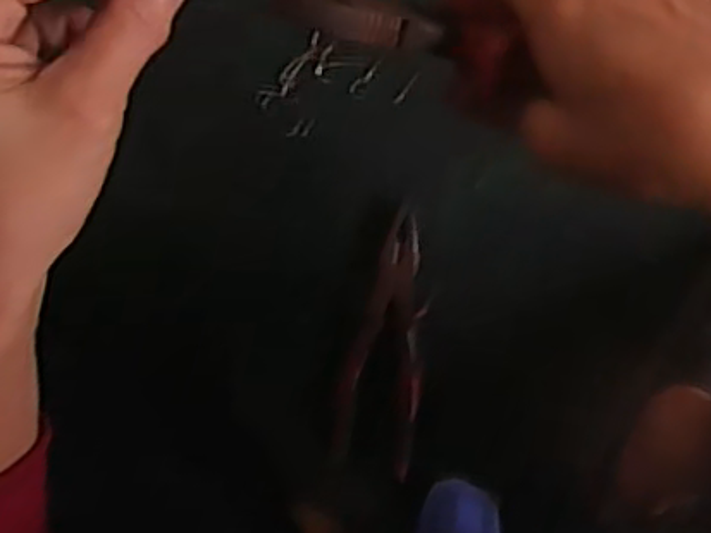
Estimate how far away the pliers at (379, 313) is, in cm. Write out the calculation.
Edge pixels: (403, 205), (398, 480)
Actual span parallel to the image plane ≈ 20.2 cm
Span in pixels = √((403 − 398)² + (480 − 205)²) = 275 px
Focal length ≈ 1010 px
Depth = focal length × actual span / span in pixels = 1010 × 20.2 / 275 = 74.2 cm
